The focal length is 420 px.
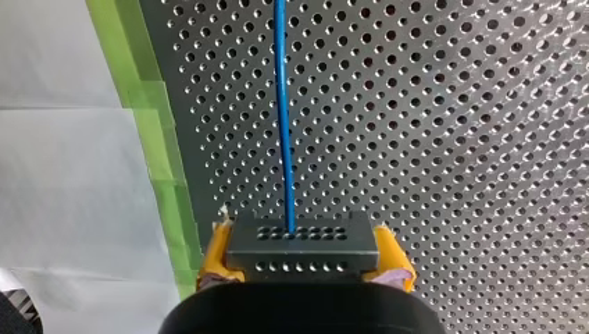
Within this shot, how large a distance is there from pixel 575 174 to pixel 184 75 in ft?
1.24

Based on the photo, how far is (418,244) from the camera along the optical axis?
452 millimetres

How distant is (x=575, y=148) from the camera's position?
1.240 feet

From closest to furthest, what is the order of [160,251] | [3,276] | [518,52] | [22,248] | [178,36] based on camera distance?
[518,52]
[178,36]
[160,251]
[22,248]
[3,276]

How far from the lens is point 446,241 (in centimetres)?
44.5

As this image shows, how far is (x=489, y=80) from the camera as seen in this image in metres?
0.36

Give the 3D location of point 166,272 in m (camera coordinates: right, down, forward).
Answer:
(-0.164, 0.117, 0.528)

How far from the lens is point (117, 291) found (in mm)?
568

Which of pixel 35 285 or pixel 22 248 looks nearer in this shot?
pixel 22 248

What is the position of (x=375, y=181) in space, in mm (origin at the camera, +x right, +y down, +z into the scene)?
(81, 3, 426)

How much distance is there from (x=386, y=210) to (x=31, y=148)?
1.305ft

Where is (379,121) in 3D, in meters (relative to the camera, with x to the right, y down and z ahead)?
(0.078, -0.053, 0.391)

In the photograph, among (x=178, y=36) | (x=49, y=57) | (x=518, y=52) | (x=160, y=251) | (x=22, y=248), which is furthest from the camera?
(x=22, y=248)

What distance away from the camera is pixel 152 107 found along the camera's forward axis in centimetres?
41.7

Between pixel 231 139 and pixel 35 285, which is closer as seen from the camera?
pixel 231 139

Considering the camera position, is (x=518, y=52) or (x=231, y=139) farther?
(x=231, y=139)

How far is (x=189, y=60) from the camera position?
0.39m

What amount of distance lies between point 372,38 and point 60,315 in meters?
0.60

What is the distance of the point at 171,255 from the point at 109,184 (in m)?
0.11

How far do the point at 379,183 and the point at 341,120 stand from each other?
7.7 centimetres

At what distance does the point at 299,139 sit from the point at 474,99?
0.16 meters

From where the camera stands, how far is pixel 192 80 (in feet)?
1.31

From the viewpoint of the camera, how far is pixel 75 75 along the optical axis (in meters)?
0.41
